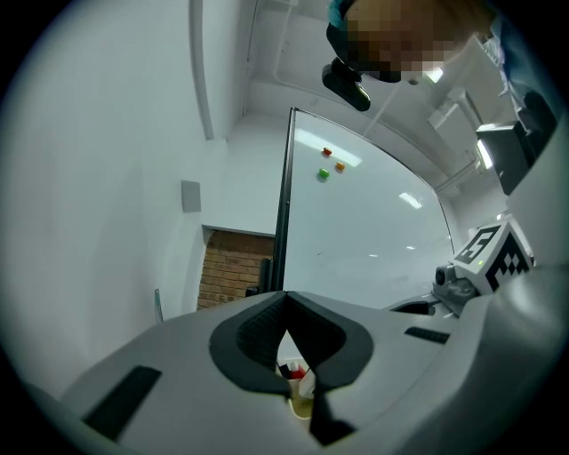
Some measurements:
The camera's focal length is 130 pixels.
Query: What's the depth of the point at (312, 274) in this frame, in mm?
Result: about 224 millimetres
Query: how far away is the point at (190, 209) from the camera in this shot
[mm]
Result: about 814 millimetres
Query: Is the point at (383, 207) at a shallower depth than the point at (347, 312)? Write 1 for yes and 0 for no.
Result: 0
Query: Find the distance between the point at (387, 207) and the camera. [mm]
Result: about 354 millimetres
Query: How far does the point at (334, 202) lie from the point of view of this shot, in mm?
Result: about 295 millimetres
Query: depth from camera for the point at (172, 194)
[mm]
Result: about 662 millimetres
